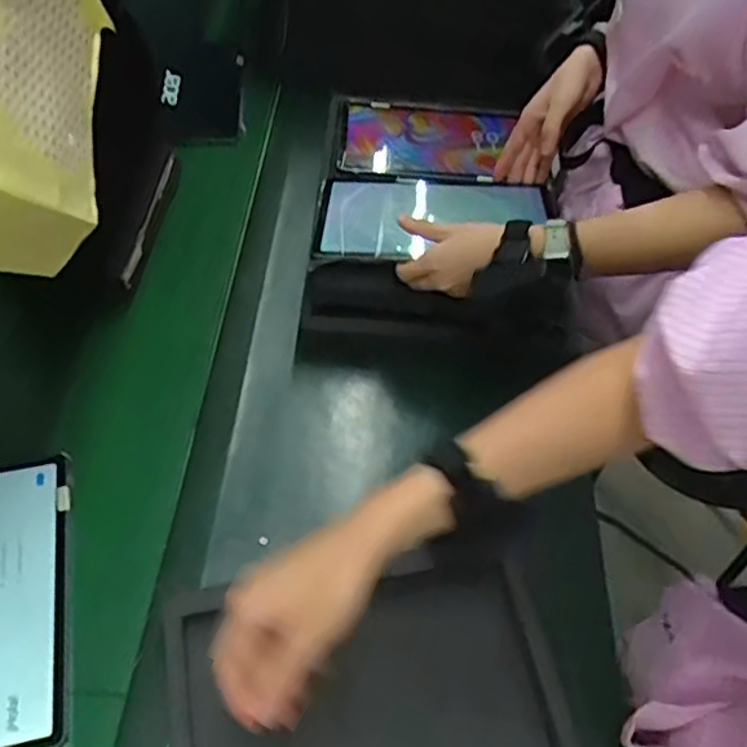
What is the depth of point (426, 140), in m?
0.915
